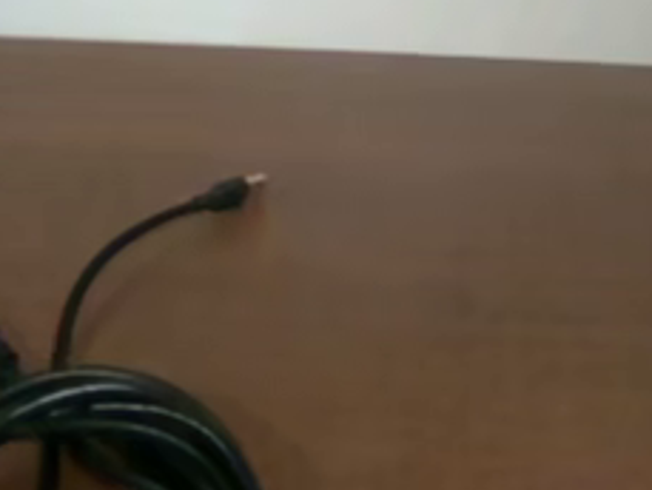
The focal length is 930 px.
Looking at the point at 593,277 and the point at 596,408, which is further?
the point at 593,277

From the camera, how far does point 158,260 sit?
1.417ft

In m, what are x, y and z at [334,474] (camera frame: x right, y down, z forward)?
(0.004, 0.077, 0.322)

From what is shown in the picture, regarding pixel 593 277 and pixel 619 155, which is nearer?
pixel 593 277

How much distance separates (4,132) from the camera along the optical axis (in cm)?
53.9

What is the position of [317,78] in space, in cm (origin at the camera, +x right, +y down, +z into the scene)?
(-0.4, -10.8, 59.1)

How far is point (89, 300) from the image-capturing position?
410mm

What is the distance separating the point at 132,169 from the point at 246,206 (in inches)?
2.92

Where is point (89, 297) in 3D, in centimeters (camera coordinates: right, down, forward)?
(-10.0, 2.2, 41.0)

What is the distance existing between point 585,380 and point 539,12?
0.311 meters

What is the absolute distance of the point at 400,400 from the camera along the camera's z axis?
0.351 m

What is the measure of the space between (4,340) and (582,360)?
22.9 cm

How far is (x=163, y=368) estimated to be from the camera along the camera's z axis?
371 millimetres

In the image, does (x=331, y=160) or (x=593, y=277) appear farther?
(x=331, y=160)

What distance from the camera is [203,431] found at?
307 millimetres

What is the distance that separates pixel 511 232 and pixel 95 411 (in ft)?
0.703

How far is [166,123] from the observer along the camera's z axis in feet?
1.784

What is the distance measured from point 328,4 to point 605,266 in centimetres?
28.5

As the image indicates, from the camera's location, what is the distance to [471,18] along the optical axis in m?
0.595

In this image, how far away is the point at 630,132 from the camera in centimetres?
51.6

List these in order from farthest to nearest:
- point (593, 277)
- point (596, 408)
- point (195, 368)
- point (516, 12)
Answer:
point (516, 12), point (593, 277), point (195, 368), point (596, 408)

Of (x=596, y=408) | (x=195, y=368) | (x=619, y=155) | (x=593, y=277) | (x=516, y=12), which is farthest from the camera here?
(x=516, y=12)

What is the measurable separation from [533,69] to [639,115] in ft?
0.275
